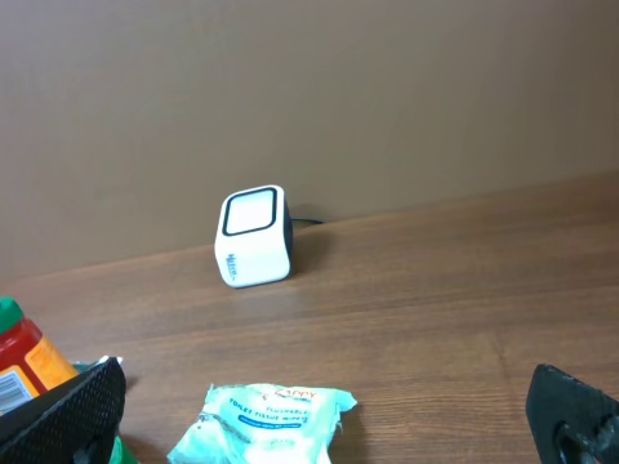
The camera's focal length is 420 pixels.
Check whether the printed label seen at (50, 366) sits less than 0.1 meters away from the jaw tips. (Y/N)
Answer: N.
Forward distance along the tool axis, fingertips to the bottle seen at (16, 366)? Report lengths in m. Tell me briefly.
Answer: About 0.132 meters, forward only.
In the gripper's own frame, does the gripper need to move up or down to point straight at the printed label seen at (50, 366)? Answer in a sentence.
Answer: Go down.
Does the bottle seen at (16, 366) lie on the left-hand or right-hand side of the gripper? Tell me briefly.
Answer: Left.
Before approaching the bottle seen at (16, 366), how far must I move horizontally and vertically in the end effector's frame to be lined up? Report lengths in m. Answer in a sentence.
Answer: Move the gripper 0.199 meters to the left and 0.118 meters down.
